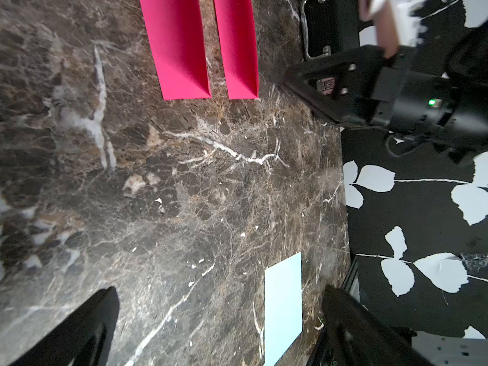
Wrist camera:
For the jaws to point directly at the pink paper seen at <170, 8>, the camera frame direction is up.
The separation between the fingertips and the blue paper seen at <283, 275> measures 242 millimeters.
The along-axis distance from the fingertips to the pink paper seen at <170, 8> works out to 149 millimeters.
